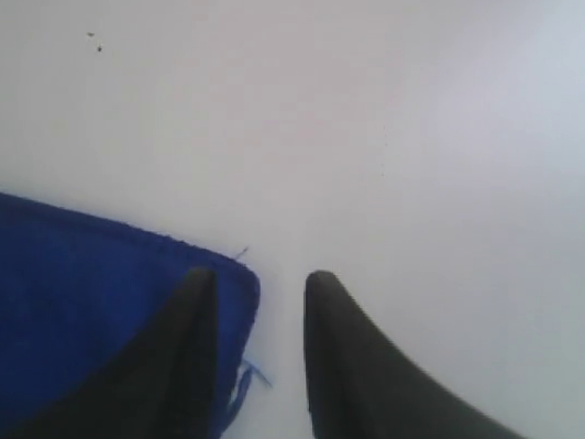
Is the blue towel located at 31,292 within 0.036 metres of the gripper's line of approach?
No

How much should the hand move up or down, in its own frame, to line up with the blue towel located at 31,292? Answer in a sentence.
In the tool frame, the vertical correction needed to align with the blue towel located at 31,292 is 0.9 inches down.

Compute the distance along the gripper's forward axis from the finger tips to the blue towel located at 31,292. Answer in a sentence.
The gripper's remaining advance to be level with the blue towel located at 31,292 is 1.7 inches.

